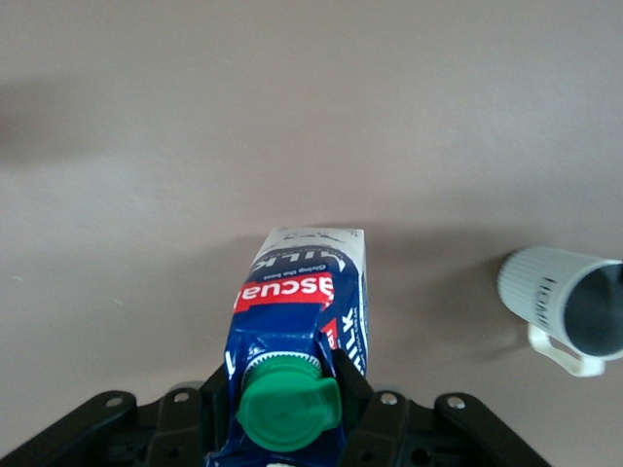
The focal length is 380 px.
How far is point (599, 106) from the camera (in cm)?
37.7
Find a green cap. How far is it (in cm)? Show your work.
Pixel: (288, 404)
Edge pixels: (244, 429), (325, 377)
Span in pixels = √((325 − 244)² + (429 − 377)²) = 96 px
Physical span ≈ 3.1 cm
Distance = focal length × physical span / span in pixels = 380 × 3.1 / 96 = 12.3 cm
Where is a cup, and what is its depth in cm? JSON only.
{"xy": [568, 292], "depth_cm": 30.0}
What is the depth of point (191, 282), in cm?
37.9
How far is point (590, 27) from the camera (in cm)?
36.7
